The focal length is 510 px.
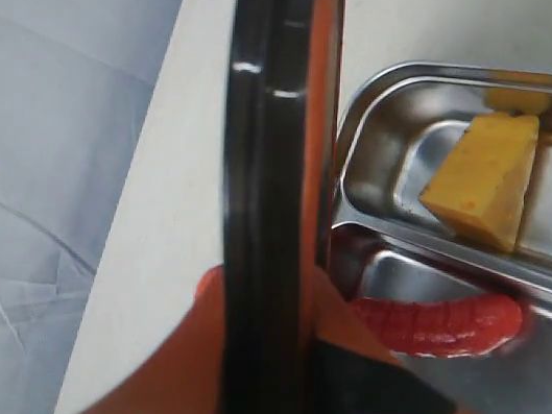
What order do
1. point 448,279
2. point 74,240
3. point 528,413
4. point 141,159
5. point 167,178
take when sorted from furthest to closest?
point 74,240 → point 141,159 → point 167,178 → point 448,279 → point 528,413

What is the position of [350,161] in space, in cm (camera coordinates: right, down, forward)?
(4.3, -2.7, 29.7)

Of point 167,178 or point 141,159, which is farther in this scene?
point 141,159

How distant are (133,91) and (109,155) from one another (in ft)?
0.261

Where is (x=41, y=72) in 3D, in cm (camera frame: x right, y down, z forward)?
(-23.3, -13.4, 50.0)

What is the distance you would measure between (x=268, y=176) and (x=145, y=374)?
33 millimetres

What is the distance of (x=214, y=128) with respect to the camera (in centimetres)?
45.6

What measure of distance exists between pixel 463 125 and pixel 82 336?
1.316 feet

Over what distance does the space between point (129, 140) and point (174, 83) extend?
0.114 metres

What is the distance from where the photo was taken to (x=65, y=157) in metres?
0.539

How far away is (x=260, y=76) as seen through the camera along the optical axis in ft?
0.234

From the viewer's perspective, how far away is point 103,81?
552mm

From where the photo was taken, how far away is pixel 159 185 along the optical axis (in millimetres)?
488

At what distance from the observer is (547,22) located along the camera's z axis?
29.3 centimetres

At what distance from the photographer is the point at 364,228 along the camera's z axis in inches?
11.31

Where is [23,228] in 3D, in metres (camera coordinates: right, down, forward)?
(-0.257, 0.022, 0.522)

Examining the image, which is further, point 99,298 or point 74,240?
point 74,240

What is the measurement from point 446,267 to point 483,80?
4.11 inches

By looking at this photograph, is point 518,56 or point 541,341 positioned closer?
point 541,341

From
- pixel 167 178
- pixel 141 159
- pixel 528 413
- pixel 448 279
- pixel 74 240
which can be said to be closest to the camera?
pixel 528 413

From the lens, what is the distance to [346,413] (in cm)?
6.6

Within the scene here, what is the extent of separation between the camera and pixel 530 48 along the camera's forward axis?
0.974ft
